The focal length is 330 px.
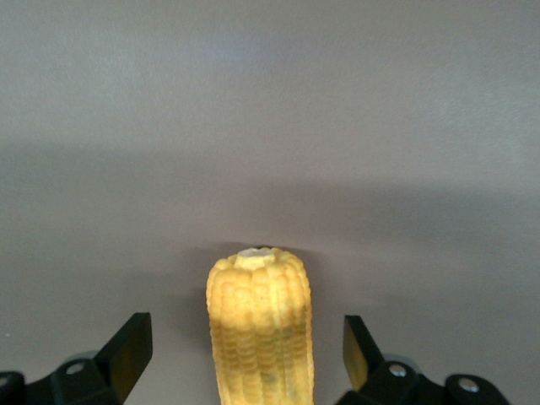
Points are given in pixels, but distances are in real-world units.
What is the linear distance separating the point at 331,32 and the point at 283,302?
130 mm

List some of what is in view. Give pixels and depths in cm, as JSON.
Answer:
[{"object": "corn", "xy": [260, 312], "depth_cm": 14.4}]

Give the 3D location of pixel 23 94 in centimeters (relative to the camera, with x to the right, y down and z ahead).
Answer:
(-13.0, -5.7, 16.9)

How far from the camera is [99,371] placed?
0.352ft

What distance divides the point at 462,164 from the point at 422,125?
30 millimetres

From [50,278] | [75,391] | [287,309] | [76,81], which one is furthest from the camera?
[50,278]

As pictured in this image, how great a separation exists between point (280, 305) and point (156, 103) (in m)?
0.12

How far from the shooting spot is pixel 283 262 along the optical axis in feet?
0.50

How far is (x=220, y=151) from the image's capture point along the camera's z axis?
0.17 meters

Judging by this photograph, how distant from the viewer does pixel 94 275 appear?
18.8cm

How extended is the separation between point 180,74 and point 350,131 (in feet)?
0.30

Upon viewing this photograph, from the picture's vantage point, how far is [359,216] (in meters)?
0.18

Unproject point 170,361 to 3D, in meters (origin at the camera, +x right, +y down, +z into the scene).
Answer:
(-0.062, 0.097, 0.198)

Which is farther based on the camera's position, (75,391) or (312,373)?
(312,373)

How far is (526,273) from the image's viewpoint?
0.18 m

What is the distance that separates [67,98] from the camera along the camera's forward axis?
16.9cm

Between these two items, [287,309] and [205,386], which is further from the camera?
[205,386]

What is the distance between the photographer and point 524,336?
187mm
